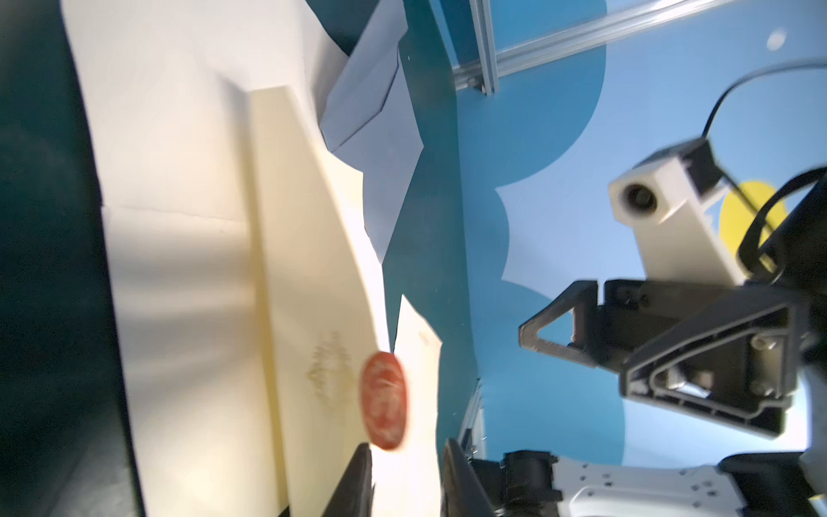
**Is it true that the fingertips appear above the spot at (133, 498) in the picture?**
yes

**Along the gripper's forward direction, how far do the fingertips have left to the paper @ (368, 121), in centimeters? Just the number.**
20.8

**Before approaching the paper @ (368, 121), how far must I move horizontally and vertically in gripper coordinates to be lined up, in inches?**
left 1.3 and up 3.5

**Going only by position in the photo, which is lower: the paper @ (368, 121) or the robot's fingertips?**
the robot's fingertips

